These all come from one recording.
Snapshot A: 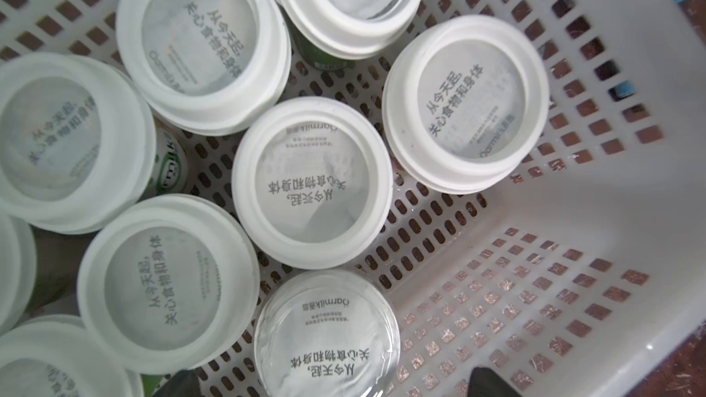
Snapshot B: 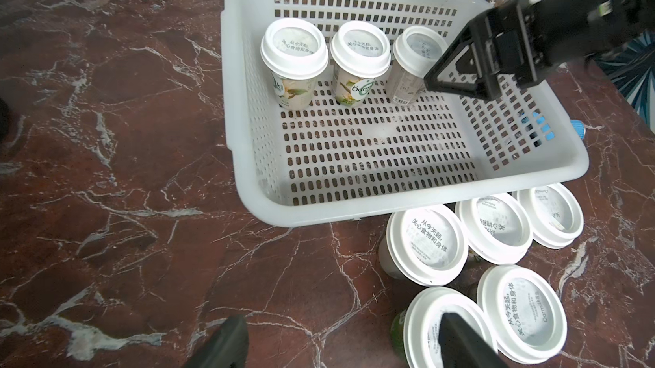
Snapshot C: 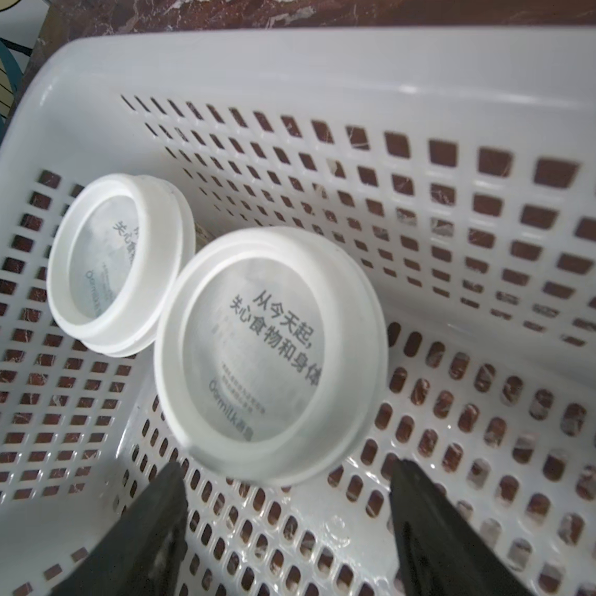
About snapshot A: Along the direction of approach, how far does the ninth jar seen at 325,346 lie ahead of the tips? 43 mm
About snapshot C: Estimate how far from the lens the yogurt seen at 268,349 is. 102 mm
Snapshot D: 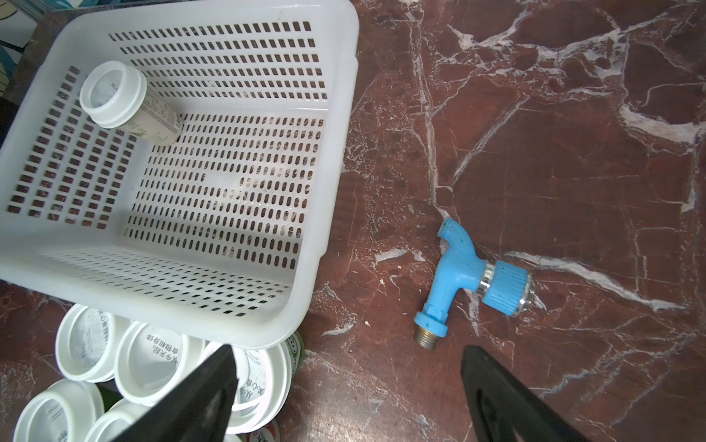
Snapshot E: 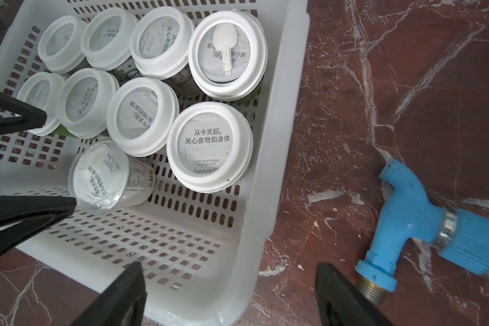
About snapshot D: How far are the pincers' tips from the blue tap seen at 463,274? 155 mm
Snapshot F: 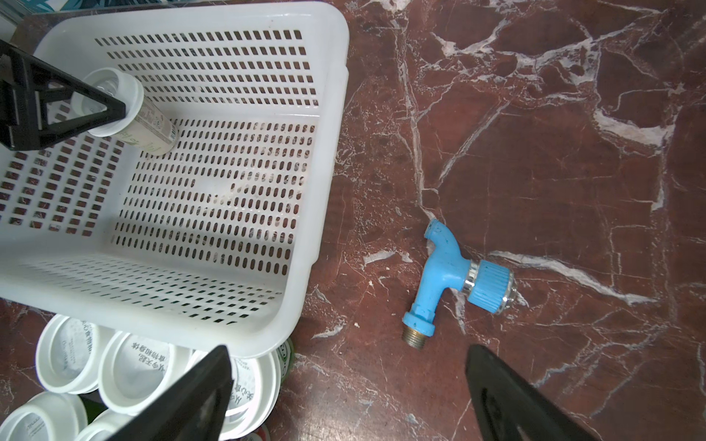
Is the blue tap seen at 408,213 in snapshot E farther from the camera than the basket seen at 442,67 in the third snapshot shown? Yes
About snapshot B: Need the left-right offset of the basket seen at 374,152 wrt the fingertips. Right by 42 mm
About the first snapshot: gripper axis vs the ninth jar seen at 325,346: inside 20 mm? No
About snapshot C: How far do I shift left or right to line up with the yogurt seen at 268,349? Left by 5 mm
